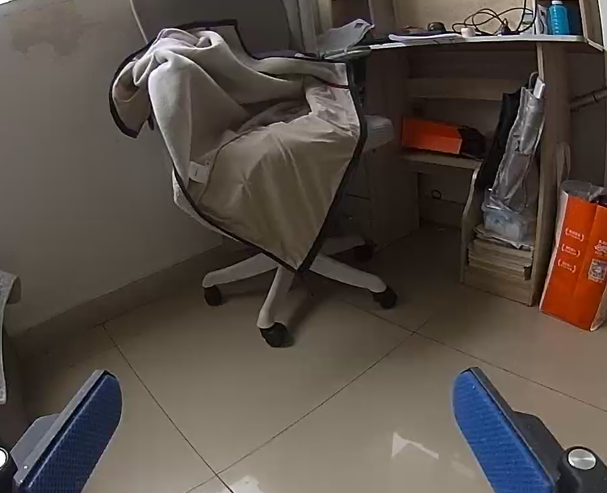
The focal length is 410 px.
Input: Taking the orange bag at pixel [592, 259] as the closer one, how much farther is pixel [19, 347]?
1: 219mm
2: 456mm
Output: 1: 219mm
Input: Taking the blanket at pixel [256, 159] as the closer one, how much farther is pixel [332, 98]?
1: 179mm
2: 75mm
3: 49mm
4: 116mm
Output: 1: 179mm
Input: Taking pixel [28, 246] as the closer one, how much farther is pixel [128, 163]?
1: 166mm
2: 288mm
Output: 1: 166mm
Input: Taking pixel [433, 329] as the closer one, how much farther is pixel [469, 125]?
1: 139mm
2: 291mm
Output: 2: 291mm
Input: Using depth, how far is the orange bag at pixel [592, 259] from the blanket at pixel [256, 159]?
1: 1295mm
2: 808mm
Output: 2: 808mm
